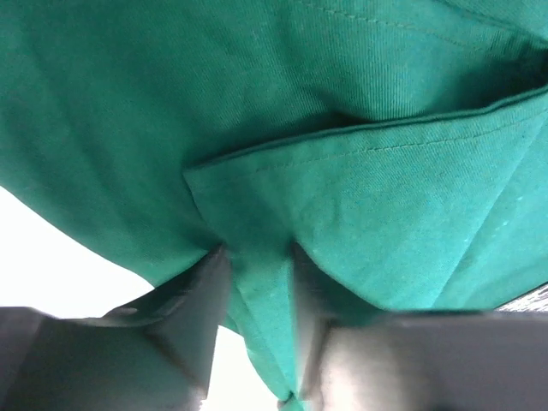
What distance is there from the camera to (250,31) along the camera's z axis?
0.09 metres

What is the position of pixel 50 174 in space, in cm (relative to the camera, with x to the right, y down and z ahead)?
(-7.2, -1.1, 10.9)

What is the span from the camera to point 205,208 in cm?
12.4

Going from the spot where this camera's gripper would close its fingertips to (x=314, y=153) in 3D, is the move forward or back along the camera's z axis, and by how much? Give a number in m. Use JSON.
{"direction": "back", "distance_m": 0.037}

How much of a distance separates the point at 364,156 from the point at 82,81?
87 mm

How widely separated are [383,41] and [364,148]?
0.107 feet

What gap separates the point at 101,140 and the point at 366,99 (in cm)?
8.3

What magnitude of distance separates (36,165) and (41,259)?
51mm

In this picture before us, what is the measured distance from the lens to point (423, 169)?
11.4 centimetres

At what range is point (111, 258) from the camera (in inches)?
5.47

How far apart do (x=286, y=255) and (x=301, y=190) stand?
35mm

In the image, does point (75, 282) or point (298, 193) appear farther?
point (75, 282)

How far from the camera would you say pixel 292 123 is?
0.11 meters

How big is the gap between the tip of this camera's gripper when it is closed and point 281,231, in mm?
18

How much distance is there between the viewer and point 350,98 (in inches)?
3.96

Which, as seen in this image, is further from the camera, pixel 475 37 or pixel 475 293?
pixel 475 293

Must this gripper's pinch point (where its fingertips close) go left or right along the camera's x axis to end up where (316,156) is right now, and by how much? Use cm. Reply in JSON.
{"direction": "right", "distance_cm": 2.0}

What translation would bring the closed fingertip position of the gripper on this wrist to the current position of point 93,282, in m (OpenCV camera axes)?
(-0.078, 0.017, 0.005)

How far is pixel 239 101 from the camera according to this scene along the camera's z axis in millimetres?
100

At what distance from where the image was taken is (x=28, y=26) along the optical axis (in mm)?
81

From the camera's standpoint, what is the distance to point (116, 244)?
13.4cm

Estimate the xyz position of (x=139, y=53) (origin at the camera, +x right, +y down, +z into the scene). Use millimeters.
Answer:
(-36, -42, 90)

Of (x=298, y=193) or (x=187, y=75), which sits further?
(x=298, y=193)

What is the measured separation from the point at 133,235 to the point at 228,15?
88 mm

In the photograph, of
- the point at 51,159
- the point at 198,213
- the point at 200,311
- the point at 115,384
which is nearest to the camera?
the point at 115,384

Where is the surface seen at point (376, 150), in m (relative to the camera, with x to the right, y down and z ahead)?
(0.034, -0.019, 0.109)

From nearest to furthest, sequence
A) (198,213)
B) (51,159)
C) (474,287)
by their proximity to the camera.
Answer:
1. (51,159)
2. (198,213)
3. (474,287)
